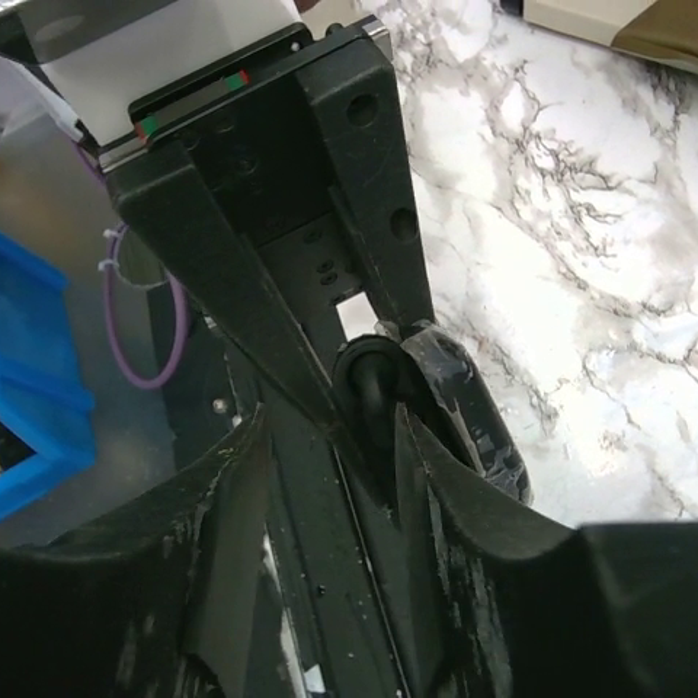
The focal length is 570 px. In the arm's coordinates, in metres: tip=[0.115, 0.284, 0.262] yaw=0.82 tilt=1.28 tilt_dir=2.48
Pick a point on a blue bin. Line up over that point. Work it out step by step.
Blue bin: pixel (28, 381)
Spot straight below the gripper: (353, 443)
Gap right in the image ≈ -0.299 m
Gap up in the image ≈ 0.104 m
Image right, in the arm's axes = (cos(yaw), sin(yaw)) = (cos(0.82), sin(0.82)) = (0.682, 0.731)
Image up, in the arm's axes = (-sin(yaw), cos(yaw)) = (-0.731, 0.682)
Move = gap right × image right + gap up × image up = -0.299 × (0.682, 0.731) + 0.104 × (-0.731, 0.682) = (-0.280, -0.148) m
New position = tip + move = (0.115, 0.284) + (-0.280, -0.148) = (-0.165, 0.136) m
Length of the move = √((-0.280)² + (-0.148)²) = 0.317 m
Lined up already (within 0.02 m)? 0.317 ≥ 0.02, so no
